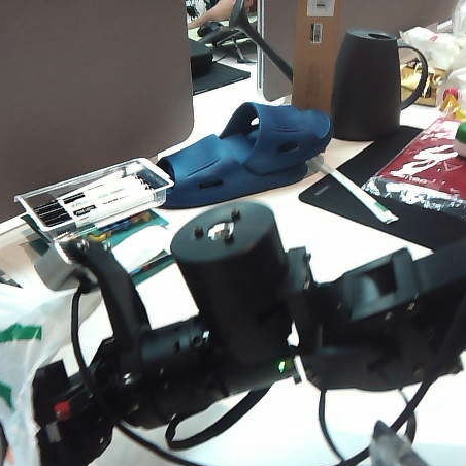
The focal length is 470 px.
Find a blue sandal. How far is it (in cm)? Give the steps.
Location: (266, 143)
Endpoints: (234, 113), (254, 192)
Size in the image = √((254 − 234)² + (192 − 113)²) = 81 px
Real size ≈ 13.1 cm
Depth = focal length × real size / size in the image = 470 × 13.1 / 81 = 76.0 cm
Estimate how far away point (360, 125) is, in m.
0.860
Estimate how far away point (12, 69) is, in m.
0.570
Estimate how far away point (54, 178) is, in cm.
67.2
